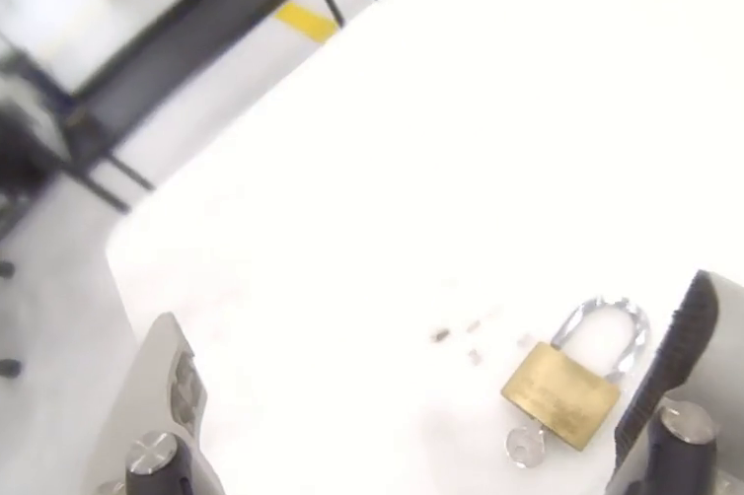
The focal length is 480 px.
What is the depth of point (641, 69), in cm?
30.9
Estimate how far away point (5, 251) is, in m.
1.660
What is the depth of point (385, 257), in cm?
31.1
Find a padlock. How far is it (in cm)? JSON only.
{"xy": [557, 391], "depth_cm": 21.7}
